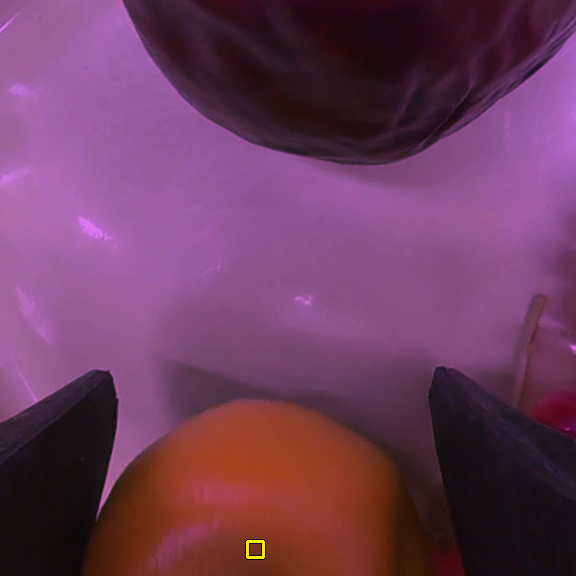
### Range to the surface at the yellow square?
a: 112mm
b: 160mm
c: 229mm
a: 112mm

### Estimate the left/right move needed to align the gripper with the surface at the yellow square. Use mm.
2mm to the left

